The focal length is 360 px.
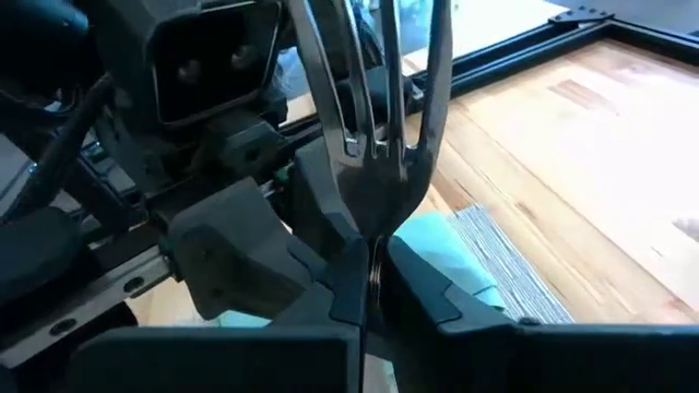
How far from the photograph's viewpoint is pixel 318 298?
2.66 inches

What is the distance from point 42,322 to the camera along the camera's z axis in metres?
0.10

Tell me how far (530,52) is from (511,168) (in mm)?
238

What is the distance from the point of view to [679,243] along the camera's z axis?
276 millimetres

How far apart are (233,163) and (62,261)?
60 millimetres

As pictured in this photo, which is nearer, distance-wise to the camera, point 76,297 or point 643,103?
point 76,297

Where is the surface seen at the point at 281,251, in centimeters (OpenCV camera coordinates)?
(-2.4, 1.9, 12.4)

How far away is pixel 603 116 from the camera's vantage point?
40.4 cm

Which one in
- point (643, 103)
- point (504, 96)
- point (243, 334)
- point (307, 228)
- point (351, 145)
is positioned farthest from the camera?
point (504, 96)

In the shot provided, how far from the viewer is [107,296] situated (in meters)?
0.11

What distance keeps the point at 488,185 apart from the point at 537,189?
4.7cm

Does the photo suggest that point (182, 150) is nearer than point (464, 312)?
No

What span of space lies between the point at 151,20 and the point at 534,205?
343 mm

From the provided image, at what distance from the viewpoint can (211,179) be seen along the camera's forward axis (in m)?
0.14

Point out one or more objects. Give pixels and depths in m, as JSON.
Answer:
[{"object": "fork", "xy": [378, 188], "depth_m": 0.097}]

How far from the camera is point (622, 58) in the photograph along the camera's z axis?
1.562 ft

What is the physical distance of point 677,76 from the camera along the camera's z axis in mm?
416

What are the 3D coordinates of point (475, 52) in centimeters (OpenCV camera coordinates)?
(19.6, -22.3, 54.2)
